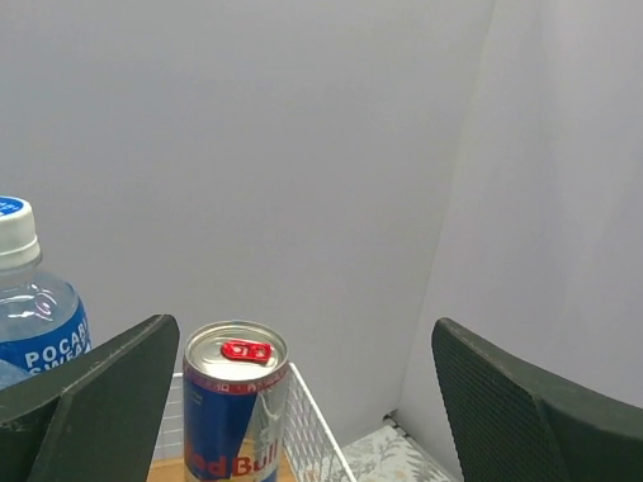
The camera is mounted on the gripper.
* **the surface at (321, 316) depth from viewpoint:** 31 in.
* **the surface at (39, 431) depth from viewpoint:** 3 in.
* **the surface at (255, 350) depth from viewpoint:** 10 in.
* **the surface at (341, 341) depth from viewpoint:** 33 in.
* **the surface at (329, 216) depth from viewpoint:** 28 in.
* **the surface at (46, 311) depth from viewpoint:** 8 in.
